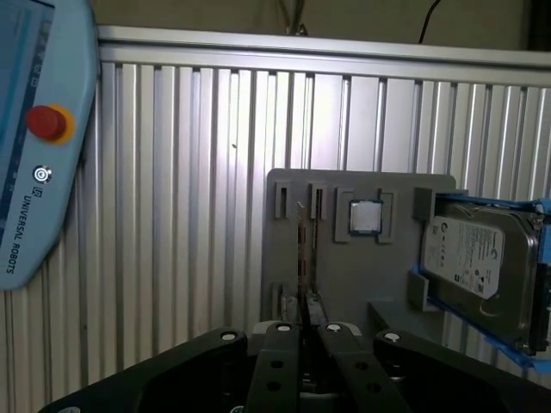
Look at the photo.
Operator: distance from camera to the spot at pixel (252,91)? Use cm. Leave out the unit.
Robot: 35.8
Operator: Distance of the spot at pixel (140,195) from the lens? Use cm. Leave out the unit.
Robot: 36.2
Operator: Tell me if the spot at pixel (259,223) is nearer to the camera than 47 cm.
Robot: Yes
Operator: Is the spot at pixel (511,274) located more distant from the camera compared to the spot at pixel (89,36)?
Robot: No
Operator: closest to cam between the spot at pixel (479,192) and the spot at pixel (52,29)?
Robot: spot at pixel (52,29)
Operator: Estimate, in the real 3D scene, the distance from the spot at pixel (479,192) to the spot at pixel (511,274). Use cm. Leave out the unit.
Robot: 16.3
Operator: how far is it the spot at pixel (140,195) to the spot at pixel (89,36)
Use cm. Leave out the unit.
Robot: 15.9
